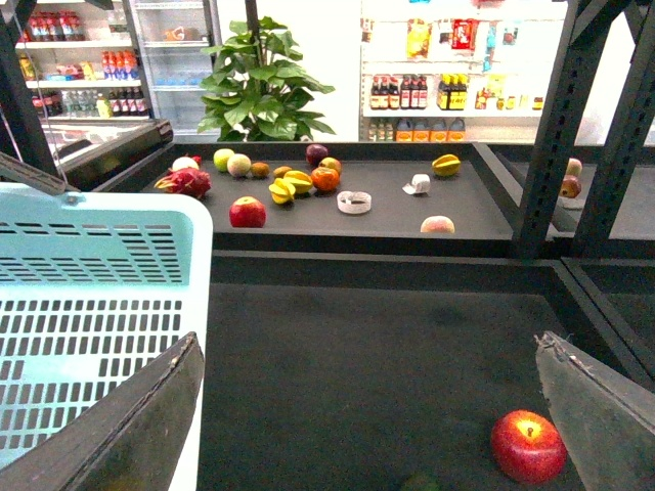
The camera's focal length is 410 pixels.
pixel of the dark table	<389, 349>
